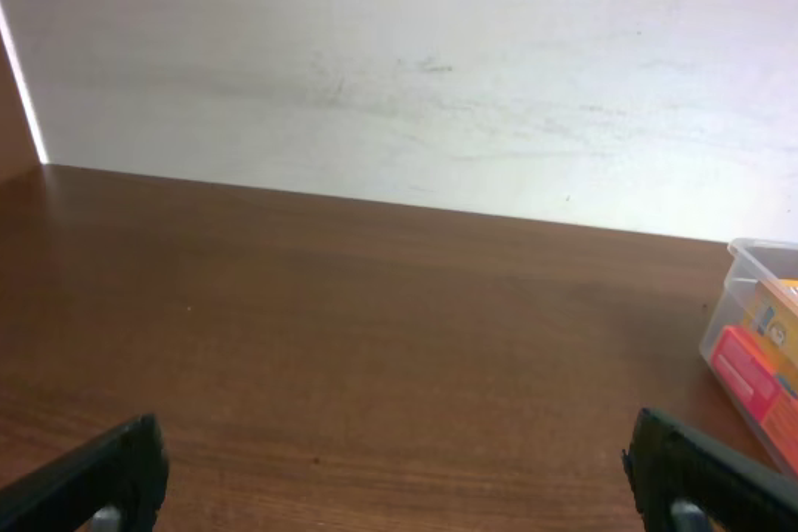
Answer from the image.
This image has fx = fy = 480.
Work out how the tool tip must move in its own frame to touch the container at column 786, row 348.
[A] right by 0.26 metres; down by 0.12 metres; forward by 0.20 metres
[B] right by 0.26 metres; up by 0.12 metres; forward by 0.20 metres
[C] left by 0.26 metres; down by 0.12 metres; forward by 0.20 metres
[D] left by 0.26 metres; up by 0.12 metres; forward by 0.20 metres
A

